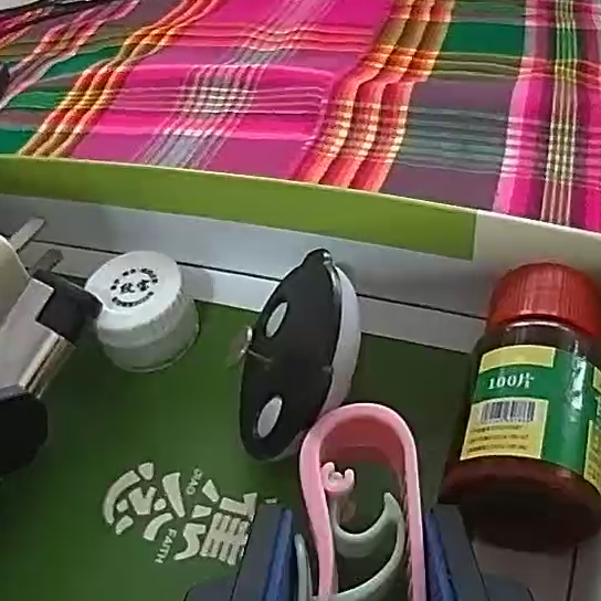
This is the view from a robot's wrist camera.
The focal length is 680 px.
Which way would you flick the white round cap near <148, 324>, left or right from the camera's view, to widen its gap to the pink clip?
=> left
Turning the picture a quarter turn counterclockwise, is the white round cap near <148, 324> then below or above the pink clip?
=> below
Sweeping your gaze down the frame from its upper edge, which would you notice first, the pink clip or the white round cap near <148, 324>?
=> the white round cap
